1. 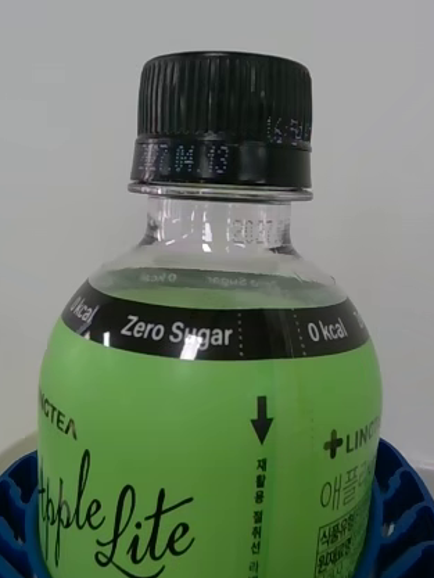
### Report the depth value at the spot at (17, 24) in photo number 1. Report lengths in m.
0.364 meters

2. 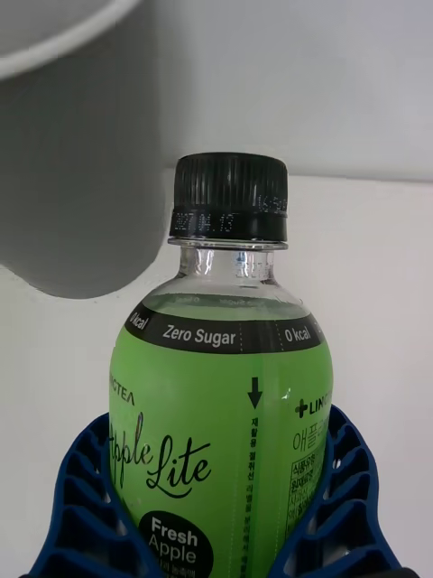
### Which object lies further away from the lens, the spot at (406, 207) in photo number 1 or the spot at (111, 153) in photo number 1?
the spot at (111, 153) in photo number 1

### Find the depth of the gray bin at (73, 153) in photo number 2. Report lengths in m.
0.175 meters

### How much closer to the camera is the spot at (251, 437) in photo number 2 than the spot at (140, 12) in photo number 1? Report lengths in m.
0.245 meters

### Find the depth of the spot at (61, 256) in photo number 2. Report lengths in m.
0.253 meters

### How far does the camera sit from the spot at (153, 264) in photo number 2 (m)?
0.352 meters

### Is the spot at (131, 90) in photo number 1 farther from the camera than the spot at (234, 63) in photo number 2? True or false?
true

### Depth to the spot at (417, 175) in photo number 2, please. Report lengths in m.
0.399 meters

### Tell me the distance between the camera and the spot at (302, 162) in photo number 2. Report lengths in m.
0.396 meters

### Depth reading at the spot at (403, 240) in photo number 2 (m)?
0.371 meters

